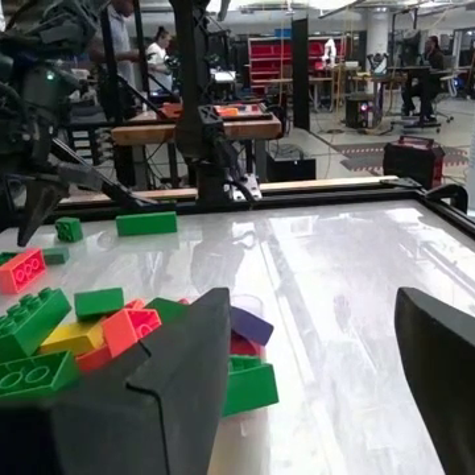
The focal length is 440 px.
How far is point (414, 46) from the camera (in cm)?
431.7
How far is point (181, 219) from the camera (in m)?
0.738
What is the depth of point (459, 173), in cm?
328.8
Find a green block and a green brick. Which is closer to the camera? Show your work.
Green block: at (9, 342), depth ~ 25.5 cm
Green brick: at (153, 223), depth ~ 67.5 cm
Depths: 25.5 < 67.5
Answer: green block
